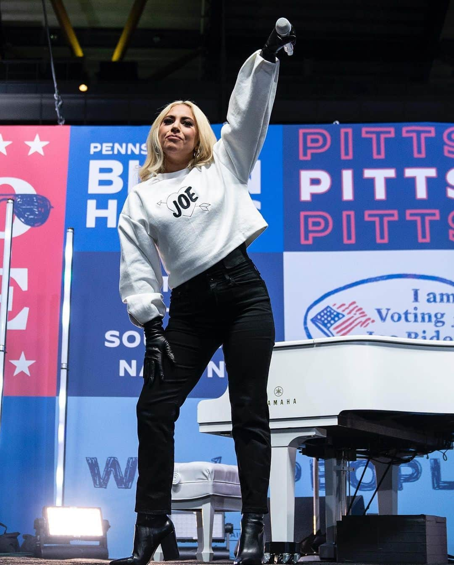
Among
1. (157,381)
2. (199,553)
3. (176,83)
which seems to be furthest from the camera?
(176,83)

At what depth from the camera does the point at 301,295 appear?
4.71 meters

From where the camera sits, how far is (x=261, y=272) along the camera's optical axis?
4.76 metres

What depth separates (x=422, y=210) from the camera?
189 inches

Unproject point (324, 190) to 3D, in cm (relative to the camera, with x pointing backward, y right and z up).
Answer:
(-487, 62, 59)

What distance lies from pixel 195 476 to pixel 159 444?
6.56ft

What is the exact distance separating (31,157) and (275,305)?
6.12 ft

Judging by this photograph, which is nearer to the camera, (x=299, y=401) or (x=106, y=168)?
(x=299, y=401)

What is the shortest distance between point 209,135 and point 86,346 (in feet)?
9.99

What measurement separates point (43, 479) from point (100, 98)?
3026mm

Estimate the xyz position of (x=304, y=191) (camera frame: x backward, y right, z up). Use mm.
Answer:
(-4859, 497, 581)

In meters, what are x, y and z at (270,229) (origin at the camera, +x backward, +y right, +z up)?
(-4.80, 0.28, 0.33)

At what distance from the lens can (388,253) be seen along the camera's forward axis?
4.74 meters

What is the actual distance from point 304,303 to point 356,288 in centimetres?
33

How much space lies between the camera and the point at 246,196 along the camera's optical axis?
1802 millimetres

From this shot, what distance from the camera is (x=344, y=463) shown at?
3.30 meters

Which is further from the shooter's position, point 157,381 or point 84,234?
point 84,234

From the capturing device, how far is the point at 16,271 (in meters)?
4.79

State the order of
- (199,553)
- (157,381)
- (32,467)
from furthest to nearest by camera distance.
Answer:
(32,467)
(199,553)
(157,381)

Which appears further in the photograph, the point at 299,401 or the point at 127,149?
the point at 127,149

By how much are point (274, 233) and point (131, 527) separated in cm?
198

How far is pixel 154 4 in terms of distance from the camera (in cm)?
741

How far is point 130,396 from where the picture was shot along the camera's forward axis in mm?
4617
